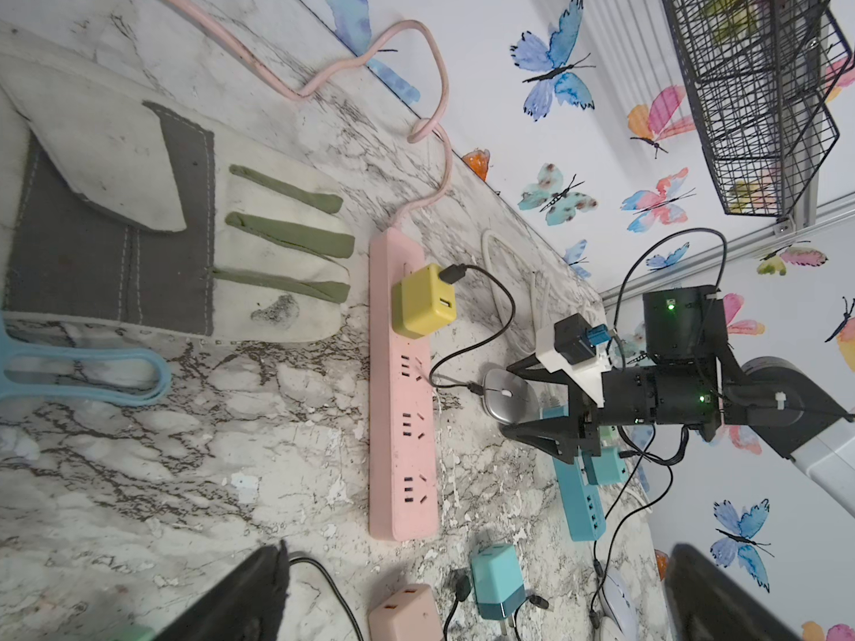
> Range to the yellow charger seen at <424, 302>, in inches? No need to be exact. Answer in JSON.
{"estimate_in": 11}
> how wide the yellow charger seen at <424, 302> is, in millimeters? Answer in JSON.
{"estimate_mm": 51}
